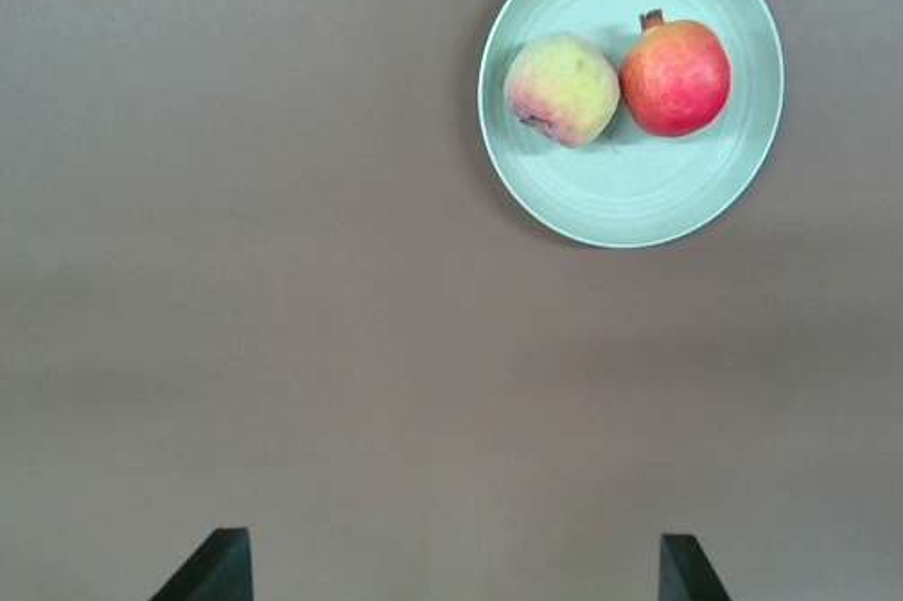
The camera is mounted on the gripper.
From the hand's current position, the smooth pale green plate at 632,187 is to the right.
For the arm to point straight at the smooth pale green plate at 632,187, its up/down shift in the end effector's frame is 10 centimetres up.
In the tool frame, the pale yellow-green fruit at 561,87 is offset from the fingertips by 5 centimetres to the right, 16 centimetres up and 32 centimetres forward.
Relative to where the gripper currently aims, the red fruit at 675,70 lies 13 centimetres to the right and 17 centimetres up.
